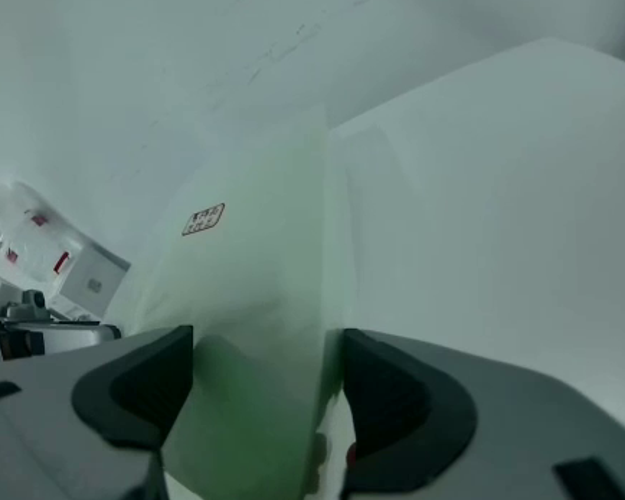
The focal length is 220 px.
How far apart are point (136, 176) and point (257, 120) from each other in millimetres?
445

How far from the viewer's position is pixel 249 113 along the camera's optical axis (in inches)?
18.84

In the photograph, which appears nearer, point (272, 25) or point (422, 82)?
point (272, 25)

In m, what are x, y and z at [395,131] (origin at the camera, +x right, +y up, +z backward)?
(0.129, 0.170, -0.295)

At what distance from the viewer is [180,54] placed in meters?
0.323

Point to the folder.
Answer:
[249, 327]

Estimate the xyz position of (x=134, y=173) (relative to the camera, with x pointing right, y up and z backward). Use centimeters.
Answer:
(-56.6, 23.7, -52.5)

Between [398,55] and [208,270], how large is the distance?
647 mm

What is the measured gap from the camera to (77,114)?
1.063 ft

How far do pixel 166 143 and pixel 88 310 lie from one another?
808 mm

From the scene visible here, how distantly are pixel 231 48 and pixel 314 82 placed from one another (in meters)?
0.220

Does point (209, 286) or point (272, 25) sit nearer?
point (209, 286)

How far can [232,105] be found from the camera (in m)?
0.454

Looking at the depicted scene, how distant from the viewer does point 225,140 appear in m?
0.521

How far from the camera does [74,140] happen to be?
14.71 inches

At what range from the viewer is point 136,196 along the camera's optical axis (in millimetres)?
589

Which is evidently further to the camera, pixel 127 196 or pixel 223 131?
pixel 127 196

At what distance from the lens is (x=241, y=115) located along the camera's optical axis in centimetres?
47.9
